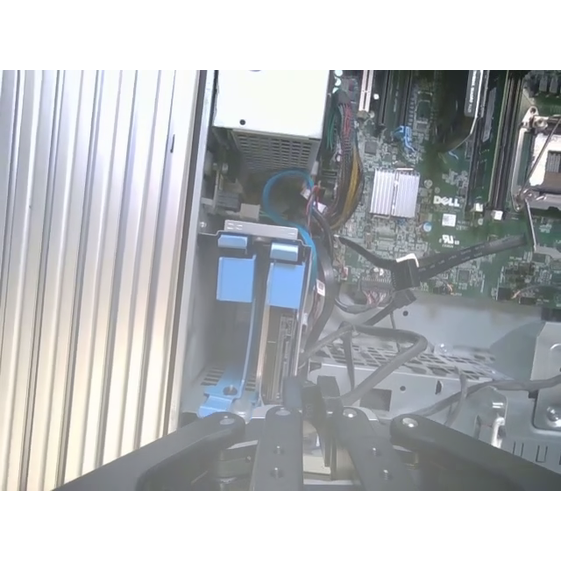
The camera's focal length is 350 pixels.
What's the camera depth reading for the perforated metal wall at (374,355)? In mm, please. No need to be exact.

318

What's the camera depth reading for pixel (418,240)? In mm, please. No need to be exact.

342

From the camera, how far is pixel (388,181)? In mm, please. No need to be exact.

332

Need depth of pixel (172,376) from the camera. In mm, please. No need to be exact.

201

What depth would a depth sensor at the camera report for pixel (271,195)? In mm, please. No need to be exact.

274

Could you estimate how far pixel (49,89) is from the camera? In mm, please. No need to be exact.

354

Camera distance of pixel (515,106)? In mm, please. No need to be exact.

330

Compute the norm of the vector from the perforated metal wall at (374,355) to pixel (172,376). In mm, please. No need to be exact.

190

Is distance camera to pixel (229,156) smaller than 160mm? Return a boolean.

false

